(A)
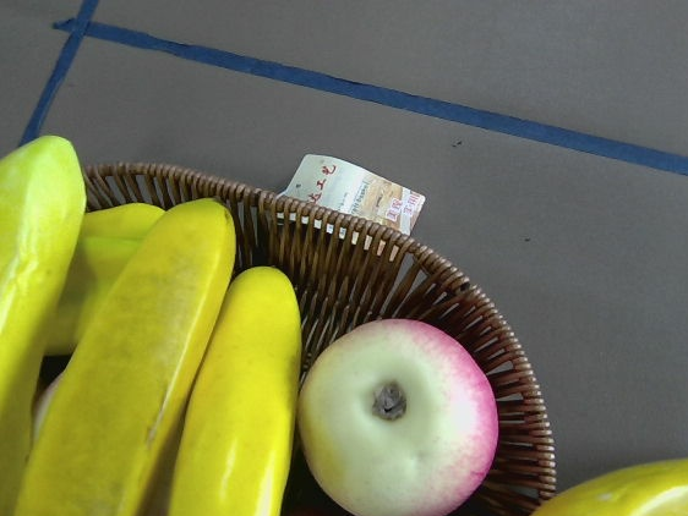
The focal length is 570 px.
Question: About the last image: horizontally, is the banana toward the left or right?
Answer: left

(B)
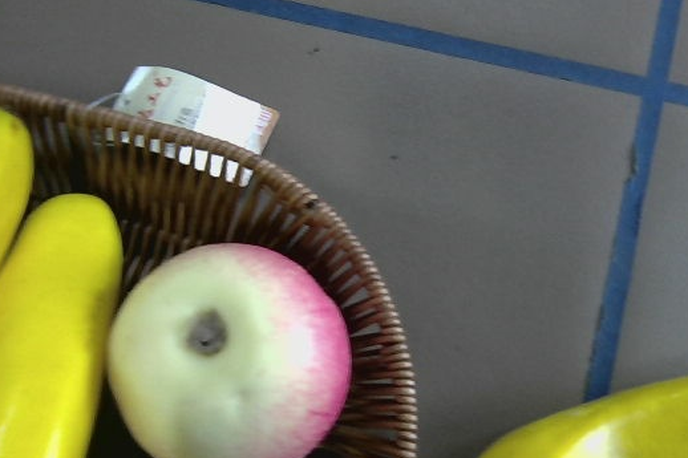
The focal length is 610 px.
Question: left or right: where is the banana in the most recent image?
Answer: right

